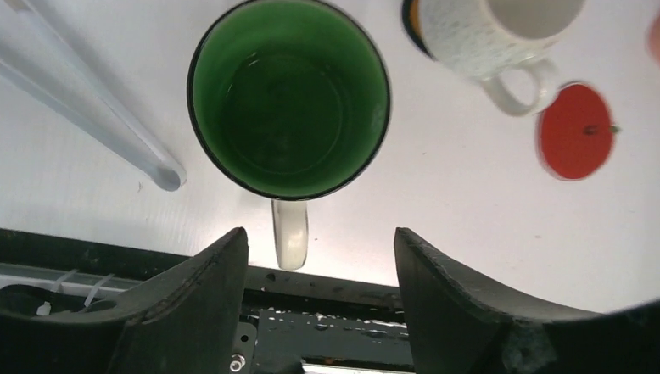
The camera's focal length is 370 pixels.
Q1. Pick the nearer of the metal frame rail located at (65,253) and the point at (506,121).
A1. The metal frame rail located at (65,253)

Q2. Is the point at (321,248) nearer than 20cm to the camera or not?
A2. No

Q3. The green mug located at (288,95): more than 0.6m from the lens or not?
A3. No

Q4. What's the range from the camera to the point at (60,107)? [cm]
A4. 26cm

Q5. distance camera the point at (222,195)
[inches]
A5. 11in

